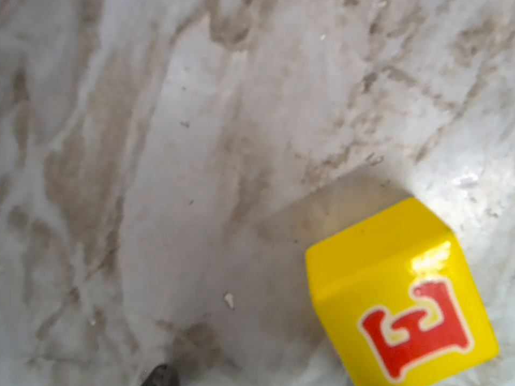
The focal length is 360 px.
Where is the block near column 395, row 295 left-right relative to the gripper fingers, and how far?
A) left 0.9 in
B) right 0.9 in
B) right 0.9 in
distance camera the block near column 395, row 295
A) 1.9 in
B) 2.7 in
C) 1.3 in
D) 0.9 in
B) 2.7 in
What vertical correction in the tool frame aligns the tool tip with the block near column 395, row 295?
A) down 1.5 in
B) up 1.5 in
B) up 1.5 in
